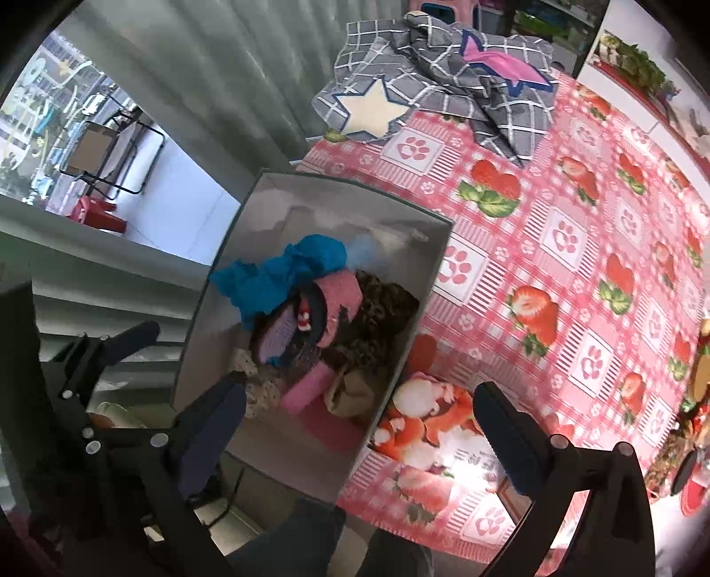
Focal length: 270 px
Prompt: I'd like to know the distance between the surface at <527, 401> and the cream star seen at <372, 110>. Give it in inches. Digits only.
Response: 17.3

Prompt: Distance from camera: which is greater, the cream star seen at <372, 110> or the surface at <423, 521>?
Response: cream star seen at <372, 110>

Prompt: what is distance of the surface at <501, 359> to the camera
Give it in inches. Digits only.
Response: 11.1

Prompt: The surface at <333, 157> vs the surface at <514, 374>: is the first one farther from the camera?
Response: yes

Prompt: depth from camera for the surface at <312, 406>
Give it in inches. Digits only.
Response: 11.0

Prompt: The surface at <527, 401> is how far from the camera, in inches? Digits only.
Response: 10.6

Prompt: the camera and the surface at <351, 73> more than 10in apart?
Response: yes

